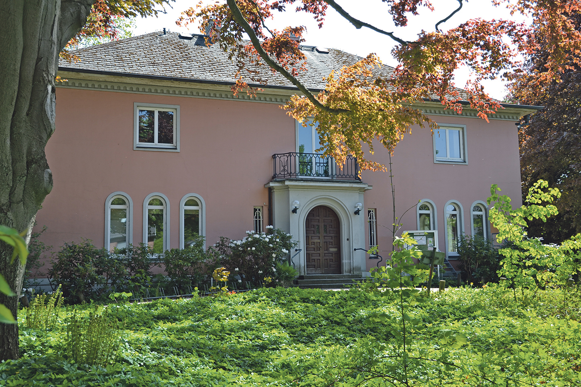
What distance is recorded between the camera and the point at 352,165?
16484 mm

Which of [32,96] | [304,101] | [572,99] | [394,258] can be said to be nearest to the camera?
[394,258]

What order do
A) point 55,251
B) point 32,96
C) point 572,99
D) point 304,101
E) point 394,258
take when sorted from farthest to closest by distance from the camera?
1. point 572,99
2. point 55,251
3. point 304,101
4. point 32,96
5. point 394,258

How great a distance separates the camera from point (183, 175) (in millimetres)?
14984

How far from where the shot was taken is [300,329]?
22.5 ft

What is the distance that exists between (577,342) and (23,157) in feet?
19.0

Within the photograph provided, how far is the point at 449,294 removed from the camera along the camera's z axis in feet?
33.3

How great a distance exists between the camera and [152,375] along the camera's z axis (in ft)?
13.8

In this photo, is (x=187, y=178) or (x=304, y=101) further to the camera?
(x=187, y=178)

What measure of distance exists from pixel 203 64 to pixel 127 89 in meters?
2.94

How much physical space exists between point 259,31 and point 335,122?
2.25 metres

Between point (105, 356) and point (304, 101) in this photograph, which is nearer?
point (105, 356)

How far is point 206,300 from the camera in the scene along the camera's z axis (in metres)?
8.75

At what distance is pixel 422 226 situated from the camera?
682 inches

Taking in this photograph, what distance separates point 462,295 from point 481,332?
381cm

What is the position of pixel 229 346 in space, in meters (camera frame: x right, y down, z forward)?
(-0.72, 1.81, 5.71)

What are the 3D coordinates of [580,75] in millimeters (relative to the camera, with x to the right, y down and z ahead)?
(12758, -5215, 21297)

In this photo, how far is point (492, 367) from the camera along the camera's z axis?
4145 millimetres

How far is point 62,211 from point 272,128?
686 centimetres

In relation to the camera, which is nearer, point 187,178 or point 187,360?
point 187,360

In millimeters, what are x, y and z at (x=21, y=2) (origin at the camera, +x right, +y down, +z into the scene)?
(-2270, -1610, 4078)

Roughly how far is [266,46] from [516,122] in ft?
43.2

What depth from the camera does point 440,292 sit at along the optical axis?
10.4 m
